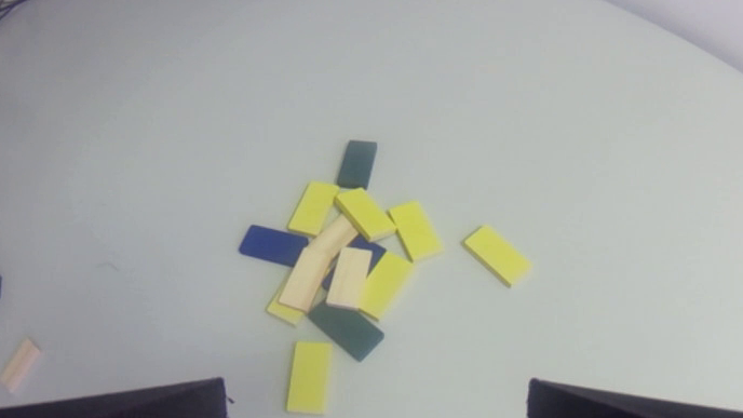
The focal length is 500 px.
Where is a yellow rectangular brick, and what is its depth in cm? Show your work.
Position in the image: (308, 388)
Edge pixels: (305, 412), (312, 341)
Apparent size = √((312 - 305)² + (412 - 341)²) = 71 px
True size ≈ 4.1 cm
Distance = focal length · true size / apparent size = 500 · 4.1 / 71 = 28.9 cm
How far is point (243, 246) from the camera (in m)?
0.32
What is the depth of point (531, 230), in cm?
31.8
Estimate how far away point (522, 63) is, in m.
0.41
